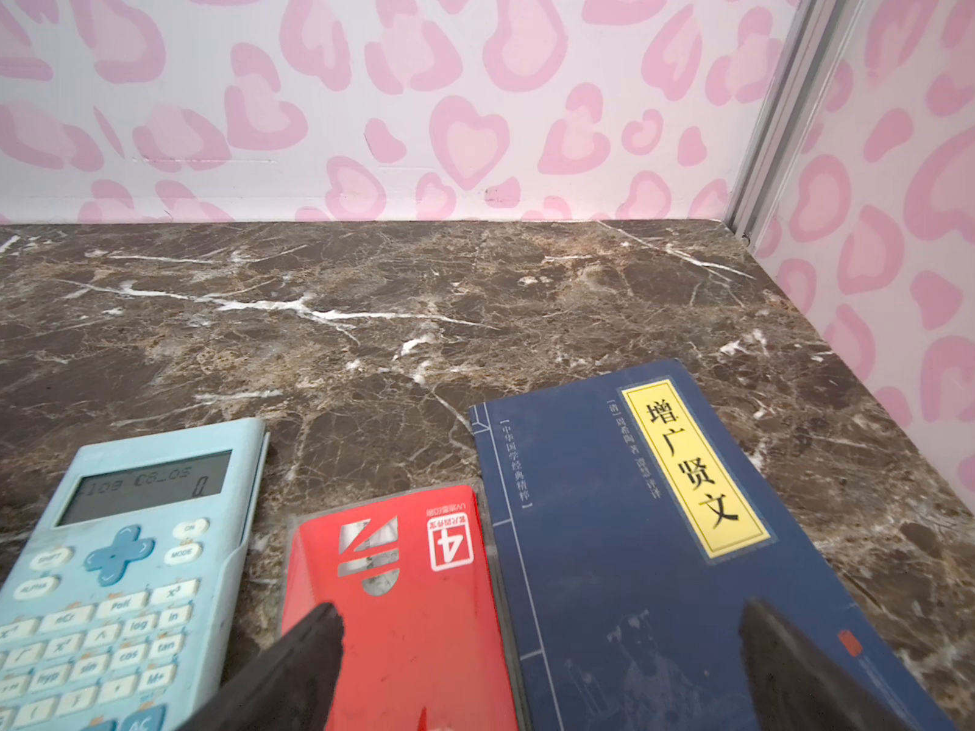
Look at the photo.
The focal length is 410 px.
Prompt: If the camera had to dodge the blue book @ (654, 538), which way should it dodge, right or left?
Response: left

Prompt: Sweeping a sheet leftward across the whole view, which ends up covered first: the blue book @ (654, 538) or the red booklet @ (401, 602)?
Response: the blue book

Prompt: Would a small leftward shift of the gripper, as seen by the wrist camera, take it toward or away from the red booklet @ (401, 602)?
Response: toward

